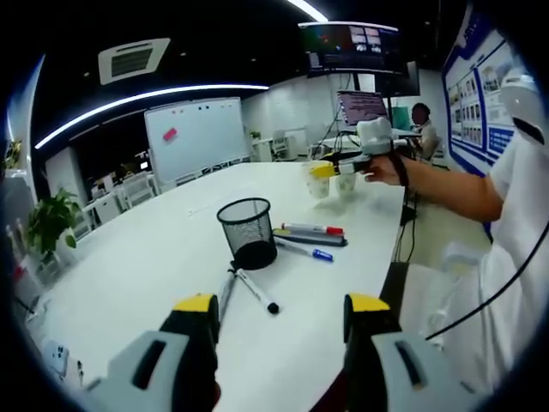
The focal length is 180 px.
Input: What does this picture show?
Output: A white table in an office holds a black mesh pen holder, several markers and some cups, with a person at the right reaching over the table and a gripper's jaws in the foreground.
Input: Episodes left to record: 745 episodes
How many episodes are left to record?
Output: There are 745 episodes left to record.
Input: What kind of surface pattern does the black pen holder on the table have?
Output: A mesh pattern
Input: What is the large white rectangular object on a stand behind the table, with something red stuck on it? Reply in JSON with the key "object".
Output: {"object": "whiteboard"}
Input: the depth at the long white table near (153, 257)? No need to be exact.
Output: 349 millimeters
